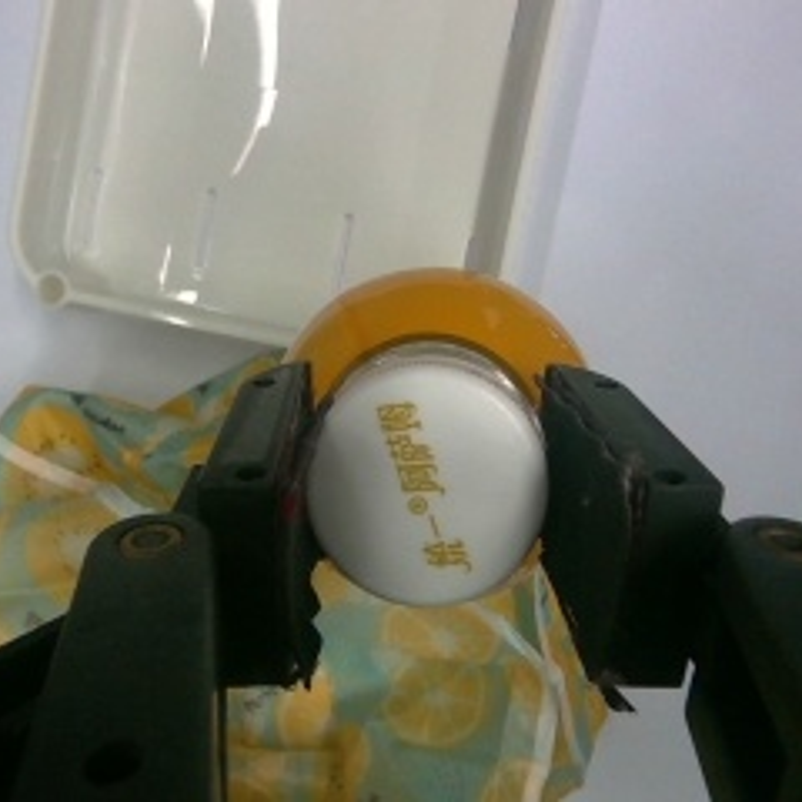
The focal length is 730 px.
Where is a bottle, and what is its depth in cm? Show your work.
Position in the image: (406, 543)
Edges: (319, 407), (542, 465)
Apparent span = √((542 − 319)² + (465 − 407)²) = 230 px
Physical span ≈ 3.0 cm
Distance = focal length × physical span ÷ apparent span = 730 × 3.0 ÷ 230 = 9.5 cm
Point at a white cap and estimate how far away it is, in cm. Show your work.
Position in the image: (426, 476)
Edges: (427, 345), (427, 603)
Apparent span = 603 − 345 = 258 px
Physical span ≈ 3.4 cm
Distance = focal length × physical span ÷ apparent span = 730 × 3.4 ÷ 258 = 9.6 cm
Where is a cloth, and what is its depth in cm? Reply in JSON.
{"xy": [452, 710], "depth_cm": 30.1}
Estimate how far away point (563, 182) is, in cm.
31.3
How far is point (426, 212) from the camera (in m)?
0.318
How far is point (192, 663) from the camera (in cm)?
5.8
